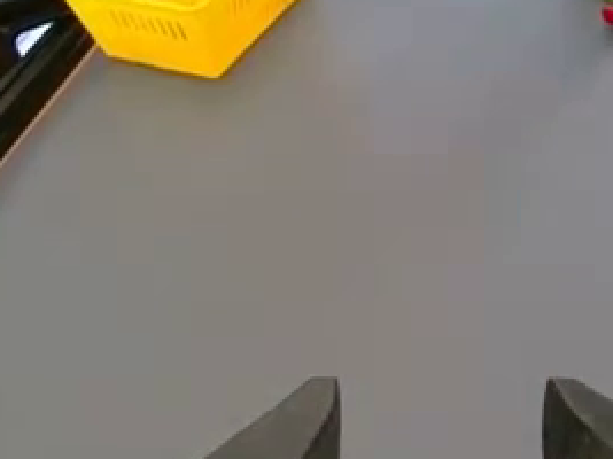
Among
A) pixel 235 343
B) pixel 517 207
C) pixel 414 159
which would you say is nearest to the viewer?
pixel 235 343

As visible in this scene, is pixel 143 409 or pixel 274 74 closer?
pixel 143 409

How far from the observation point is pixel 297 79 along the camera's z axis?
456mm

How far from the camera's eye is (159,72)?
48.4 centimetres

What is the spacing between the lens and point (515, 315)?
309 millimetres

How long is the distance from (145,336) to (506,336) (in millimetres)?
158

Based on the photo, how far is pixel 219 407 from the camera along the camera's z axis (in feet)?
0.992

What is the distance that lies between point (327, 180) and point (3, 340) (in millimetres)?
171

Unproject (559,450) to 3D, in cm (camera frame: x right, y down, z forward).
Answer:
(3.3, 2.9, 9.2)

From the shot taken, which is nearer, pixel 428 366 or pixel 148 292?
pixel 428 366

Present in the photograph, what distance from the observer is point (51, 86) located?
0.486m

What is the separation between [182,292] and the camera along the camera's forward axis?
350 millimetres

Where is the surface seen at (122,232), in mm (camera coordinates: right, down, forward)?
(-91, 3, 385)

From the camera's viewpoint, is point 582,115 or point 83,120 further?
point 83,120

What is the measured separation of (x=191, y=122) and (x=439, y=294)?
0.193m

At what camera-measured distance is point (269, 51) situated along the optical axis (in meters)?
0.481

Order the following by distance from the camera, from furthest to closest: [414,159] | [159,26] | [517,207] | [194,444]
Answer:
1. [159,26]
2. [414,159]
3. [517,207]
4. [194,444]

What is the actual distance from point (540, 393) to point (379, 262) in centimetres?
9.7

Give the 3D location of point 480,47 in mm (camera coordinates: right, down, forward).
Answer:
(107, -110, 451)

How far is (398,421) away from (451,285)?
7.2cm

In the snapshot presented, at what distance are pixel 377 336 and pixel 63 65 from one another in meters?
0.298

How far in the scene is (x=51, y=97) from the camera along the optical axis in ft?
1.586

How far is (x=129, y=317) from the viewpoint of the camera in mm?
344
